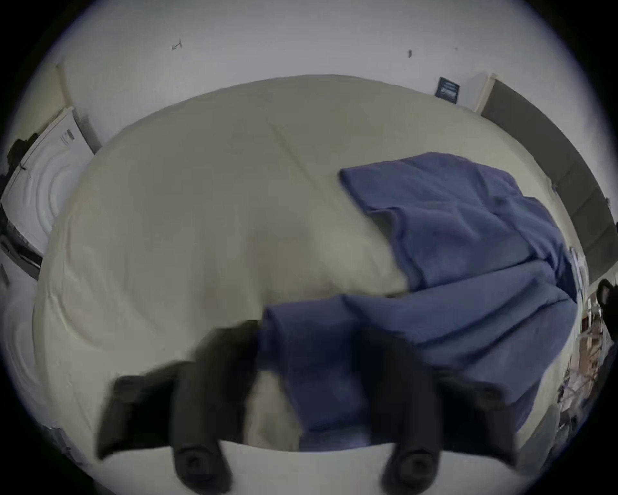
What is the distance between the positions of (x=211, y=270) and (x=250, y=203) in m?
0.067

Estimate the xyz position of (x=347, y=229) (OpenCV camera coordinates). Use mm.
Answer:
(30, -14, 142)

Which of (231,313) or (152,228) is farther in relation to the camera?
(152,228)

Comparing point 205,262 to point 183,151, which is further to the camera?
point 183,151

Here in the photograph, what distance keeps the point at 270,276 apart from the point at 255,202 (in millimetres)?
69

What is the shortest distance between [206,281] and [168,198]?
0.121m

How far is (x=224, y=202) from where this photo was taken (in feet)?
0.507

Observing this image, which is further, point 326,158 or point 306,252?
point 326,158

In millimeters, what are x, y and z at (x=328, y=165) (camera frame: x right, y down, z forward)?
(20, -86, 178)

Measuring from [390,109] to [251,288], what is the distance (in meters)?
0.429

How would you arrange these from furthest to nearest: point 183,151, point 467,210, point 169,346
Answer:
point 183,151
point 467,210
point 169,346

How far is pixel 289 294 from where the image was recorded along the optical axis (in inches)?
4.65

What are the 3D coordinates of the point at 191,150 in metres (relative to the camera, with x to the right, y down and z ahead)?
(-0.171, -0.142, 0.207)

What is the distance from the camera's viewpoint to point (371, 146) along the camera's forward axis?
20.2cm

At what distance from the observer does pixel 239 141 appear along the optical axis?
207mm

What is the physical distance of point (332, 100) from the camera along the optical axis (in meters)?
0.300

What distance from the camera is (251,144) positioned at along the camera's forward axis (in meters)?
0.202

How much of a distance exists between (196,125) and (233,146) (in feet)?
0.548

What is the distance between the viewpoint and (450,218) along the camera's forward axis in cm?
16.6

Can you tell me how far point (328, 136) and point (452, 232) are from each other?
190mm

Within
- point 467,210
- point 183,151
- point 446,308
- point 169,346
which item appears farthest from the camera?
point 183,151

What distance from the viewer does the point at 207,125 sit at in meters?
0.248

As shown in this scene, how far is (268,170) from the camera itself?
0.174 meters
